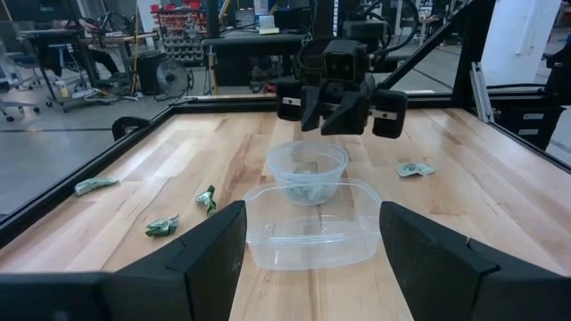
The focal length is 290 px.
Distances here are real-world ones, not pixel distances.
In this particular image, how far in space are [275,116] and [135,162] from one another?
0.304 m

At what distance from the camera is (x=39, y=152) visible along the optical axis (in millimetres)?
2176

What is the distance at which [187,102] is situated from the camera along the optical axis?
734 millimetres

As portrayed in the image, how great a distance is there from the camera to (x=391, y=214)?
3.80 inches

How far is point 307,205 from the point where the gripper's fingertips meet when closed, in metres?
0.256

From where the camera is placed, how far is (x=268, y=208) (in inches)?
14.13

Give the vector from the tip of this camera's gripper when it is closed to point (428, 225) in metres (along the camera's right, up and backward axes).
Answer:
(0.031, 0.001, 0.027)

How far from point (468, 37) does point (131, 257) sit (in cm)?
75.9

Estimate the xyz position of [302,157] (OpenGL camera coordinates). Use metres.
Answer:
(0.022, 0.009, -0.424)

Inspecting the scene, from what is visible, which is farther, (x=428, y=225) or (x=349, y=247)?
(x=349, y=247)

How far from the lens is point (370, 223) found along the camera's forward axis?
1.053ft

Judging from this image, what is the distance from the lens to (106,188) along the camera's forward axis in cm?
40.5

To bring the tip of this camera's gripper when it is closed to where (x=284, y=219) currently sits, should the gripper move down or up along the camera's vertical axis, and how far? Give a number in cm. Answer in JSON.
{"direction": "down", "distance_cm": 4.6}

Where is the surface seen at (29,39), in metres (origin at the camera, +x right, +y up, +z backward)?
(-2.628, 1.262, -2.915)

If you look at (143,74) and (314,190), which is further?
(143,74)

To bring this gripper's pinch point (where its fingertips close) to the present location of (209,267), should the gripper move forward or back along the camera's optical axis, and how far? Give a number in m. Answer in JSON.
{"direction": "back", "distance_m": 0.042}

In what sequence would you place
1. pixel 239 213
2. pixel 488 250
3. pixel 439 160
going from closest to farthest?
1. pixel 488 250
2. pixel 239 213
3. pixel 439 160

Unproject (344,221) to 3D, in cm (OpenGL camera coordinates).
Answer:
(6.5, -6.6, -33.0)

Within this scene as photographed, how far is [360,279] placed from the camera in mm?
248

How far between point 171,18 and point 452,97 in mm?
3408

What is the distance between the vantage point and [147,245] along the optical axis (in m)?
0.302

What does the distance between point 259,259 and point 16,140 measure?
310.7 centimetres

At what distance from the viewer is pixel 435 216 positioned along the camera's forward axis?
33.7 centimetres

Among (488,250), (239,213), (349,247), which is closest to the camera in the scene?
(488,250)

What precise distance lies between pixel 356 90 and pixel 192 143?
0.328m

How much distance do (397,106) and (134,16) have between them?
383.0 cm

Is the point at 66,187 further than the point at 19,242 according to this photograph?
Yes
